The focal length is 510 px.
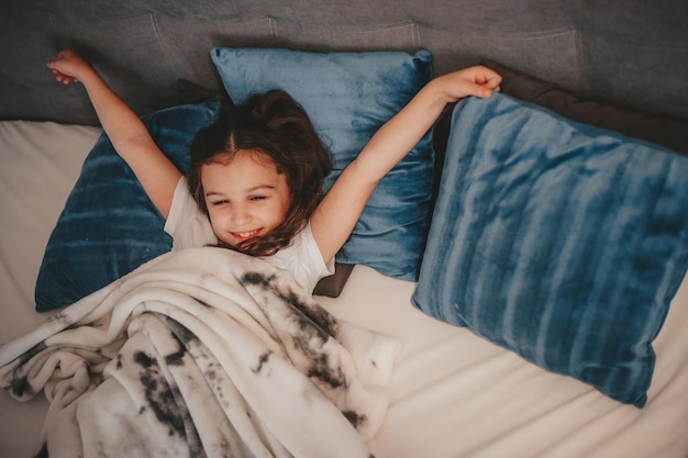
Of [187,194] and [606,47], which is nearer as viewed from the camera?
[606,47]

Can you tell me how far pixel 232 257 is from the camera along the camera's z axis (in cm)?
112

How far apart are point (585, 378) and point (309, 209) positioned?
67 centimetres

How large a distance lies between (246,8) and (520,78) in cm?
70

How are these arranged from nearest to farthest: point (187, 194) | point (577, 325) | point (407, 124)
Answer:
point (577, 325)
point (407, 124)
point (187, 194)

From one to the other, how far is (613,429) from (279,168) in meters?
0.85

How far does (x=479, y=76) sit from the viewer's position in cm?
104

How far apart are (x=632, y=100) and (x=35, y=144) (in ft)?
5.78

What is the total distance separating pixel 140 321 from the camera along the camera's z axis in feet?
3.41

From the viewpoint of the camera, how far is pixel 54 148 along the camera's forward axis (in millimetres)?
1717

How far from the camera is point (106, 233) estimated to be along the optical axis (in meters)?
1.29

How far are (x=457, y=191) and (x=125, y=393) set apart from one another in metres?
0.75

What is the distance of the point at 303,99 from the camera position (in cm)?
119

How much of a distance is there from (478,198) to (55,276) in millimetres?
1043

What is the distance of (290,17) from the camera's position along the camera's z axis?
4.14 feet

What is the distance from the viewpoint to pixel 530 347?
973 mm

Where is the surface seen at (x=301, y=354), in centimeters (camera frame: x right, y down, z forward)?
(-9, 26, 105)

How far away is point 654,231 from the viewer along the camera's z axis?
2.69 feet

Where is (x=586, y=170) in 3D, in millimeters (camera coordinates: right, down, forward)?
(412, -99, 874)

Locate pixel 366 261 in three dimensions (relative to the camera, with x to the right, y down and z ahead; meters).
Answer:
(0.05, 0.08, 1.25)

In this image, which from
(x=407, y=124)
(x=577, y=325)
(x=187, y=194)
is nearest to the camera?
(x=577, y=325)

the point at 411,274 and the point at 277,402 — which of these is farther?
the point at 411,274

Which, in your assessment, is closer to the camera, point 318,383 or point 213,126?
point 318,383
